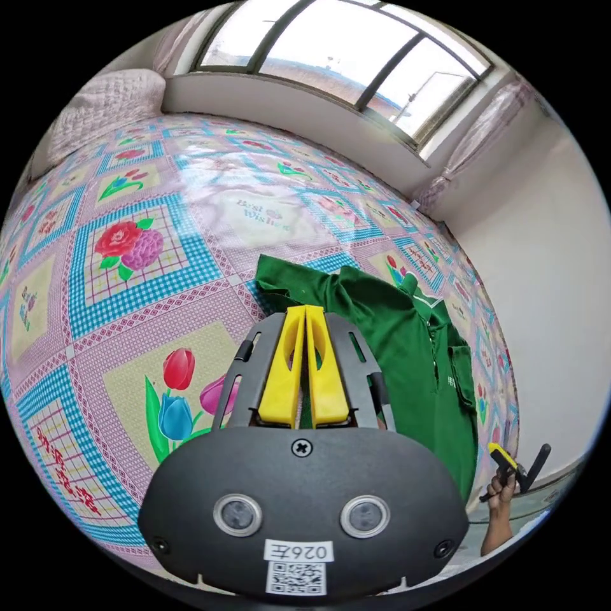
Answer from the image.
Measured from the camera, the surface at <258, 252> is 31.4 centimetres away.
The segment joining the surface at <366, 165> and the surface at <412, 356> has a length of 161.2 centimetres.
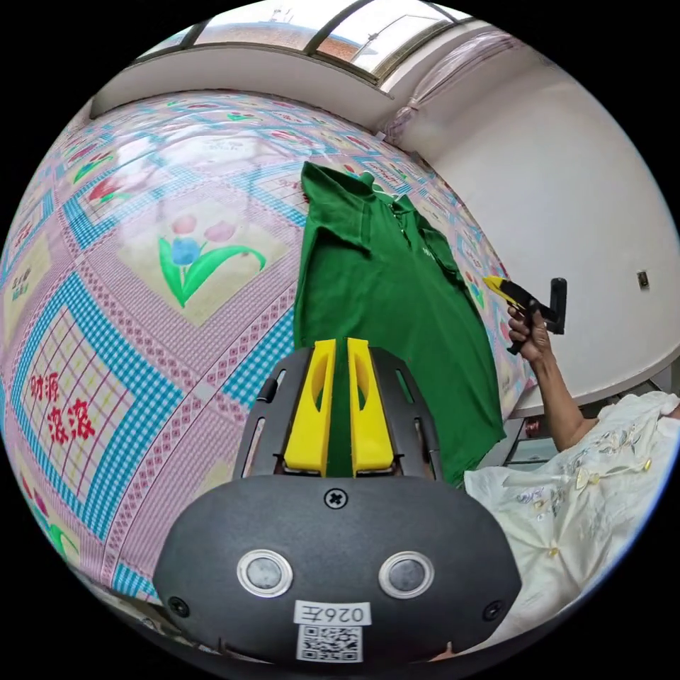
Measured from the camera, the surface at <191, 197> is 22.6 centimetres away.
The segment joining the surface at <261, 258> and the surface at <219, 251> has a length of 6.2 centimetres.
